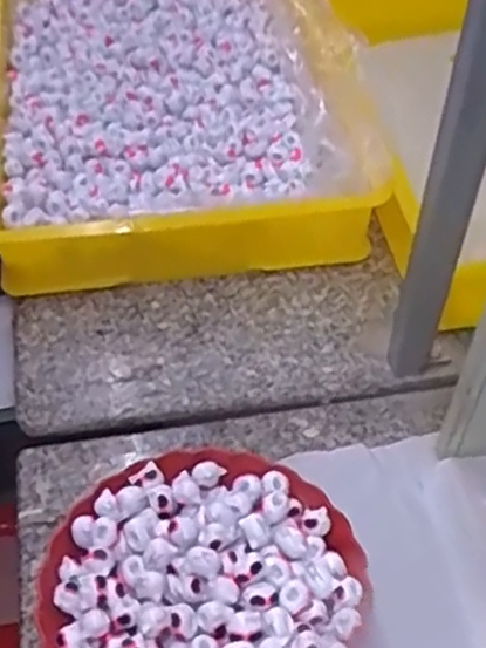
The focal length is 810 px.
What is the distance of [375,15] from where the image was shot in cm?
116.6

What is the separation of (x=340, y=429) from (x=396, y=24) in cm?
68.4

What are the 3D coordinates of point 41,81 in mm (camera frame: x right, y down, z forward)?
(-253, -301, 1040)

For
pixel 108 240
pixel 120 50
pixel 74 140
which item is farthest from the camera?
pixel 120 50

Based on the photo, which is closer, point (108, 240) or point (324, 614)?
point (324, 614)

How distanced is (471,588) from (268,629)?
0.176 metres

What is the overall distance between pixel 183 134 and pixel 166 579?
54.0 cm

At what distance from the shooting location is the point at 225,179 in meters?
0.876

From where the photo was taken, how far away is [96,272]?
848 millimetres

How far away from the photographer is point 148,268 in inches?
33.56

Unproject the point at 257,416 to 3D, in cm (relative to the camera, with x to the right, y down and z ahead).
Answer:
(1.3, 8.8, 76.0)

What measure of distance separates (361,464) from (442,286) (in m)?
0.169

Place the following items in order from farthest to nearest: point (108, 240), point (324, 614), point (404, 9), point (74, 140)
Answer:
point (404, 9), point (74, 140), point (108, 240), point (324, 614)

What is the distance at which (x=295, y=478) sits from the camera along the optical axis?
656 mm

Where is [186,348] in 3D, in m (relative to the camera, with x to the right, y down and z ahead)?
(-0.056, 0.025, 0.808)

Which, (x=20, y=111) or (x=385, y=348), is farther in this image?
(x=20, y=111)

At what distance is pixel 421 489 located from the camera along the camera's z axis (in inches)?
27.33

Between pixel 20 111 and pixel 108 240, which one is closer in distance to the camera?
pixel 108 240

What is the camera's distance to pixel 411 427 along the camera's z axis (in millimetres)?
748

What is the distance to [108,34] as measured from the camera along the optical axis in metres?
1.095

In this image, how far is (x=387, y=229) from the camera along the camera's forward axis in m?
0.907

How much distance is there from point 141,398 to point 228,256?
0.187 meters

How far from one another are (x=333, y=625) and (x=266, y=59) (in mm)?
737
